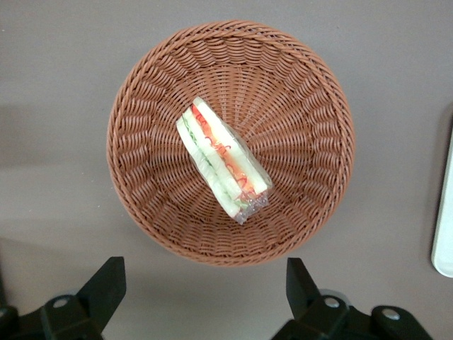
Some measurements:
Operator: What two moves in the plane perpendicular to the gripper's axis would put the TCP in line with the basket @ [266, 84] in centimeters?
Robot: 6.1 to the right; 13.2 up
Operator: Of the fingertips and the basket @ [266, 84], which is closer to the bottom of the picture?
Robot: the fingertips
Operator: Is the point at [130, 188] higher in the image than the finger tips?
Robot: yes
